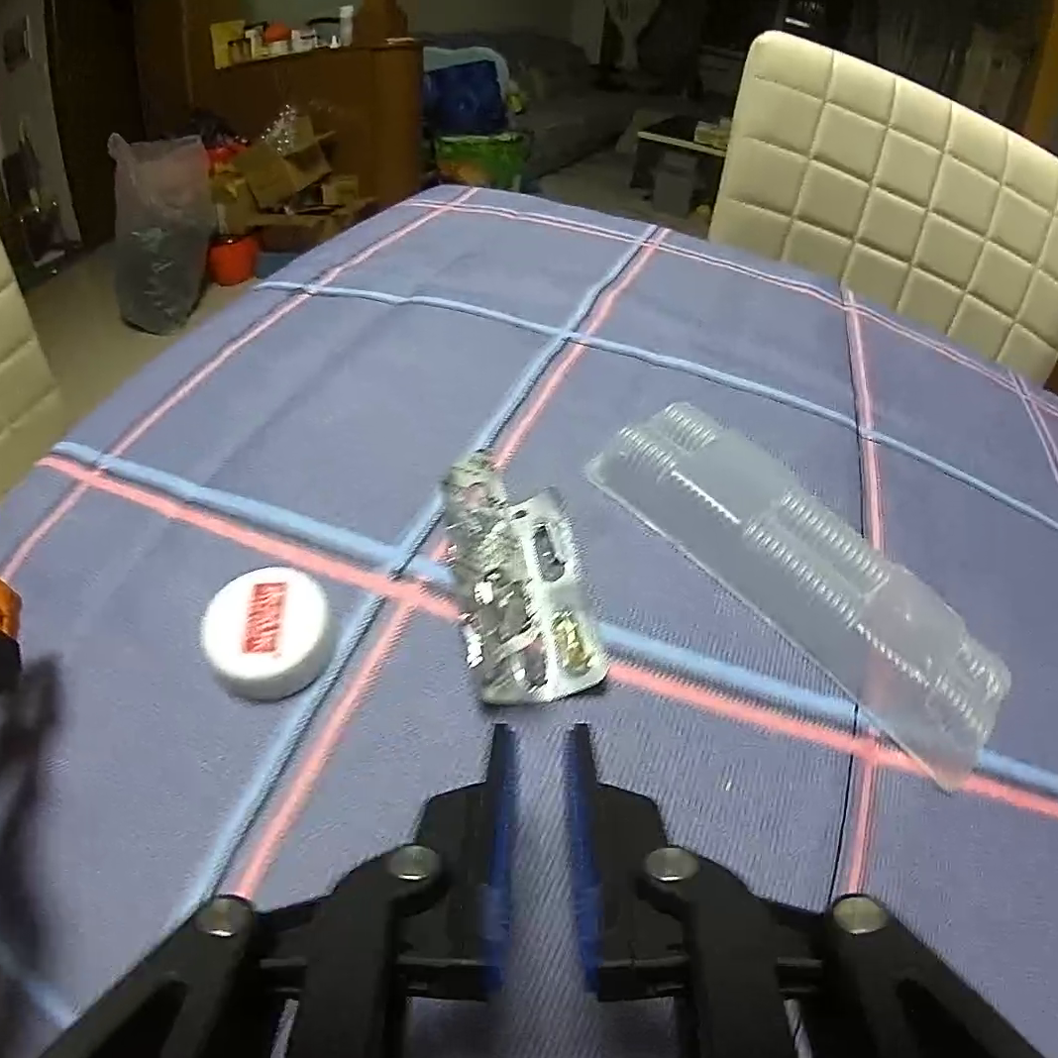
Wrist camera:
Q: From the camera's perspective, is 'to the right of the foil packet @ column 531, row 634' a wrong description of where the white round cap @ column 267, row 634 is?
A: Yes
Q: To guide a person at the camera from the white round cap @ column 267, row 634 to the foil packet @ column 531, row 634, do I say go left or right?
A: Right
